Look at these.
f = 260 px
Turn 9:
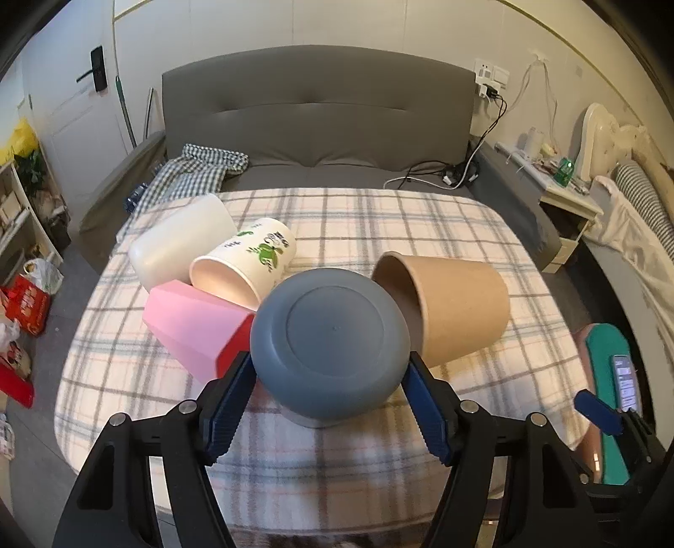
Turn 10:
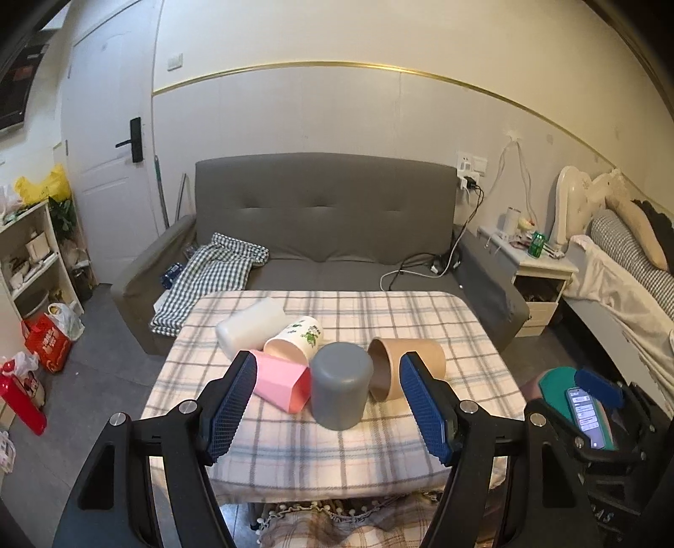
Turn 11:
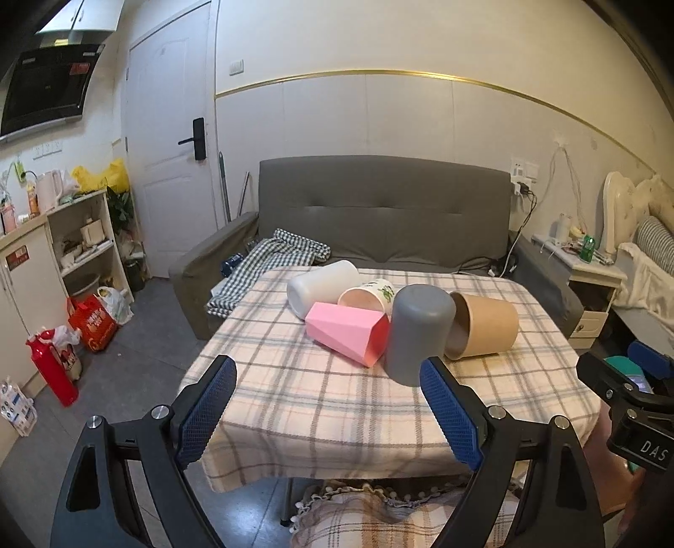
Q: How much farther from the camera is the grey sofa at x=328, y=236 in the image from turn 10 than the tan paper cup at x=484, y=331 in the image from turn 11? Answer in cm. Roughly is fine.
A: 81 cm.
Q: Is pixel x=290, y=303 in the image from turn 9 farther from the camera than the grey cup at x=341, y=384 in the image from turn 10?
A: No.
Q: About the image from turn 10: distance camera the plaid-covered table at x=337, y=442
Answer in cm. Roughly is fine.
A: 28 cm.
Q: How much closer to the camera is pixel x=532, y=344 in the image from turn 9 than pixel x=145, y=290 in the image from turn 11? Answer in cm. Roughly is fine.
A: 140 cm.
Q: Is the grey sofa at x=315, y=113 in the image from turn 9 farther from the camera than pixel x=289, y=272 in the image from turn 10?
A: No.
